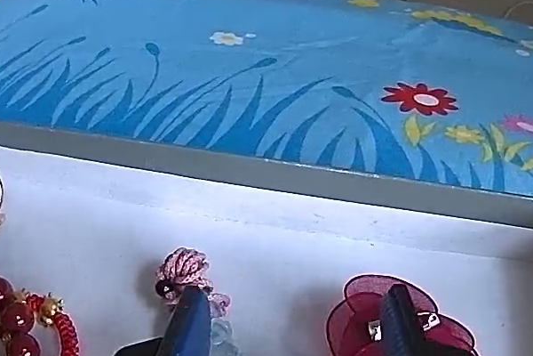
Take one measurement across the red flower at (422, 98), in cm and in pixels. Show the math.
Actual size ~ 4.0 cm
Endpoints: (386, 93), (456, 104)
Size in pixels = sqrt((456 - 386)**2 + (104 - 93)**2) = 71 px
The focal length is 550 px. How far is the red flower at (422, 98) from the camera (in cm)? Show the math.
Depth = focal length * actual size / size in pixels = 550 * 4.0 / 71 = 31.0 cm
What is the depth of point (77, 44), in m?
0.328
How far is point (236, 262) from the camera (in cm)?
19.2
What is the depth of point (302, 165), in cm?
19.4
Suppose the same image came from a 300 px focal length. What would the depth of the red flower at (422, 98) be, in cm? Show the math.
Depth = focal length * actual size / size in pixels = 300 * 4.0 / 71 = 16.9 cm
